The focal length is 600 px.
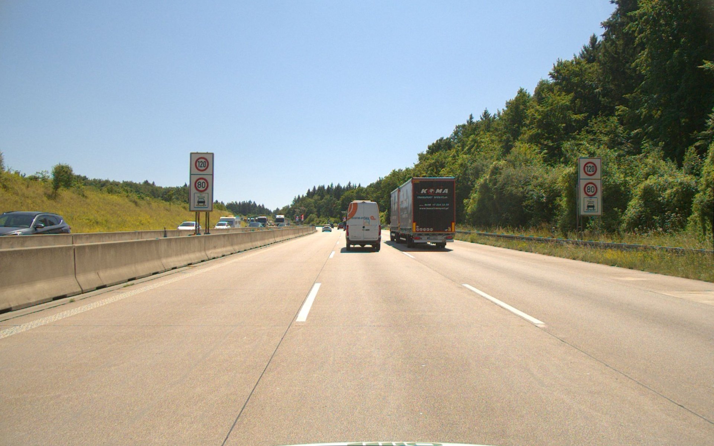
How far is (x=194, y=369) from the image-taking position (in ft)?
20.7

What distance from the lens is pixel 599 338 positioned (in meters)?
8.24

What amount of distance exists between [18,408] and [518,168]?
4894 cm

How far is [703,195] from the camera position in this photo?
2530 cm

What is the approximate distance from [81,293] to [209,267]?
8.50 m

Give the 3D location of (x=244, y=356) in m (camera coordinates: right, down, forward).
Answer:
(-1.38, 1.52, 7.00)

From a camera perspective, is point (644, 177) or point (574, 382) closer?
point (574, 382)

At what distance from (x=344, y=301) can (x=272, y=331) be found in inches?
146

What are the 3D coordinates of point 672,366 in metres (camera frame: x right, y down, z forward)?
(3.42, 1.55, 6.62)

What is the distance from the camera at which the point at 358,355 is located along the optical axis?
275 inches

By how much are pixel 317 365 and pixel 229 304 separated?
5.33m

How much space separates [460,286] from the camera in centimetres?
1481

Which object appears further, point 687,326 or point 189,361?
point 687,326

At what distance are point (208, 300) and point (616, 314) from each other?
25.0ft

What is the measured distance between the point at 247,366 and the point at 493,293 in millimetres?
8009

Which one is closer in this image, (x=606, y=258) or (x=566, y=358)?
(x=566, y=358)

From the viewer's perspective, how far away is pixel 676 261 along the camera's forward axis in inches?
759

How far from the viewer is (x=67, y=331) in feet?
27.9

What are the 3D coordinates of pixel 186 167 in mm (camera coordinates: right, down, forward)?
(-9120, -2586, 31079)

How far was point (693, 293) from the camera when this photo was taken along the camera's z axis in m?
13.7

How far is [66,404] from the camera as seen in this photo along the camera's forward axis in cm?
514

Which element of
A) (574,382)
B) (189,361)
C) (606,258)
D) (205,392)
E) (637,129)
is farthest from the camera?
(637,129)

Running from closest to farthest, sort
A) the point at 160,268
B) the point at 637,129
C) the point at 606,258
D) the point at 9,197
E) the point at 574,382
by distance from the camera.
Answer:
the point at 574,382 → the point at 160,268 → the point at 606,258 → the point at 637,129 → the point at 9,197
